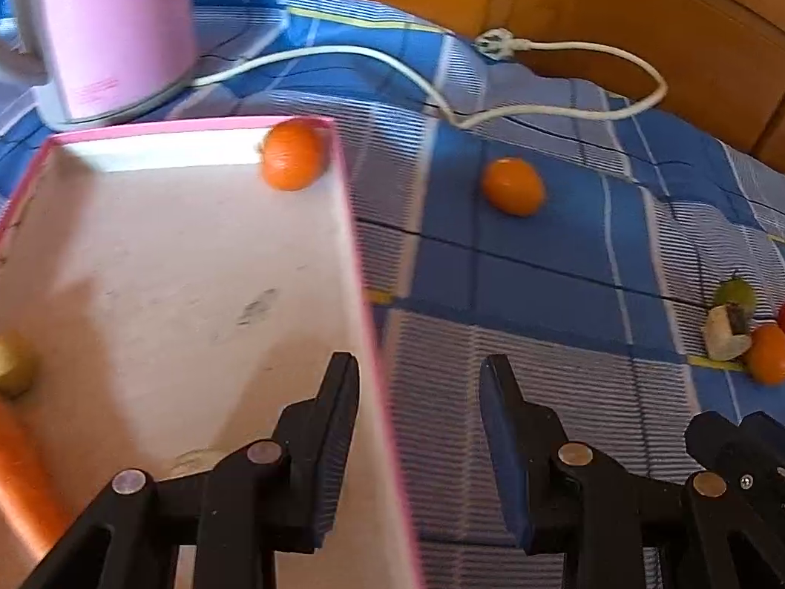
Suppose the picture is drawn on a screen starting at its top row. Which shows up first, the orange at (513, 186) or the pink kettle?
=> The pink kettle
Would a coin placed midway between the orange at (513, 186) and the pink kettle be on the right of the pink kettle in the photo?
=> Yes
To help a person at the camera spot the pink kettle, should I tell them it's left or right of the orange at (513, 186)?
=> Left
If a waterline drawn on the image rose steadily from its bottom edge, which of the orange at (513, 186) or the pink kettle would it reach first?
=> The orange
